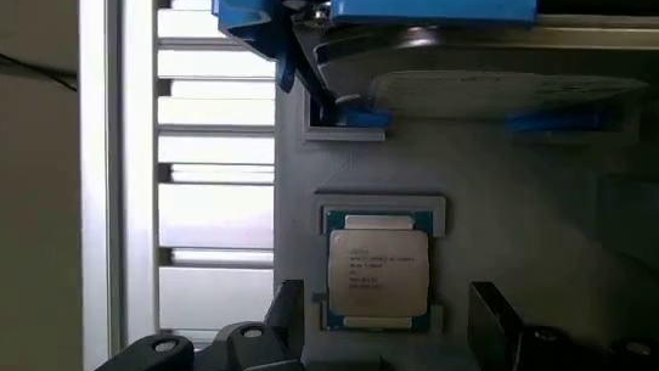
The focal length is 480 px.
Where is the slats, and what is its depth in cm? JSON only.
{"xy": [209, 225], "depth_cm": 22.1}
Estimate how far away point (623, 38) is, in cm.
6.6
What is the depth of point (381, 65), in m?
0.085
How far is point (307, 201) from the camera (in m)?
0.210
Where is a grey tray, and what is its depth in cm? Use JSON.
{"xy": [533, 213], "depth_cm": 21.0}
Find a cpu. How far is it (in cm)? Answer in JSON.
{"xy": [378, 273], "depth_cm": 19.7}
